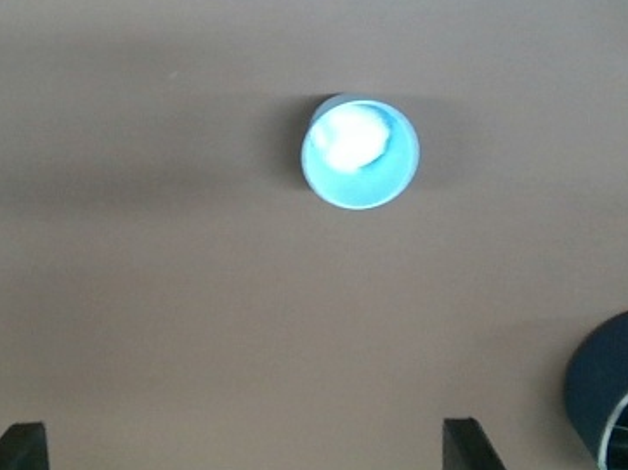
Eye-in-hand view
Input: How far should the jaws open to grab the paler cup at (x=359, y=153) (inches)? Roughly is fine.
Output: 3 in
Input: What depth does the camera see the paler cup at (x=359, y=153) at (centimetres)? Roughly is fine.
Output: 52 cm
